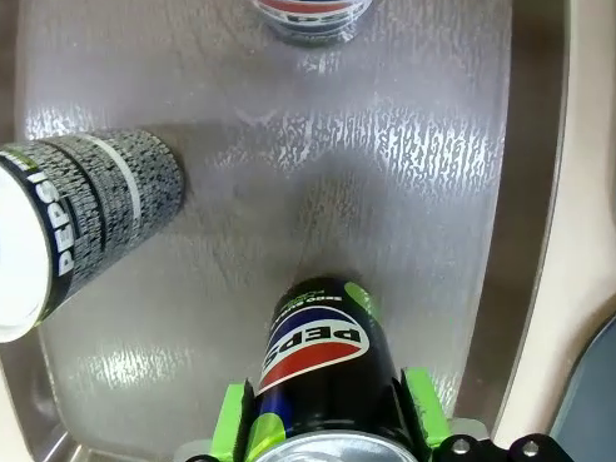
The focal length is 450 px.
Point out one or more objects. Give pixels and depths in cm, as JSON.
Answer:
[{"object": "brown tray", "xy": [103, 80], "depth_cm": 19.6}, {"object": "black Pepsi can", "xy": [322, 371], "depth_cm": 12.3}, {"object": "grey-black patterned Pepsi can", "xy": [93, 225], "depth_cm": 11.9}]

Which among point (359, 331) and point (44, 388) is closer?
point (359, 331)

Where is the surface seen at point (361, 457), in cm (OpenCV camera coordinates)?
(1.3, 5.4, 9.7)

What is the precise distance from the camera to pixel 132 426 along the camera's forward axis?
25.4 cm

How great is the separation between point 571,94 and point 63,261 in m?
0.222

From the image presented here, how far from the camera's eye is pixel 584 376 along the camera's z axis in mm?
230

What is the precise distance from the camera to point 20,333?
0.335 ft

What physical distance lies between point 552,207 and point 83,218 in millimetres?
181

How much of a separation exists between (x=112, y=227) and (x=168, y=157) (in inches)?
2.63

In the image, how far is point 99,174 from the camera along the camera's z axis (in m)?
0.130

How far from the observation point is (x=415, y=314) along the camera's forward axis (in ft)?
0.732

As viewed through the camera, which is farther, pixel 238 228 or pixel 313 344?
pixel 238 228

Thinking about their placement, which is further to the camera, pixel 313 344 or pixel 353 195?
pixel 353 195

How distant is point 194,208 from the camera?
0.212m

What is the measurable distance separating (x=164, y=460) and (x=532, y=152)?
0.281 meters

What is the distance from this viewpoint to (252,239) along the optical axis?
0.707 ft

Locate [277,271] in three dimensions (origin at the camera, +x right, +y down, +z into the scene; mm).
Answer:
(-15, 19, 219)

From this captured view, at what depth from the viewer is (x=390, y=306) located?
0.729 ft
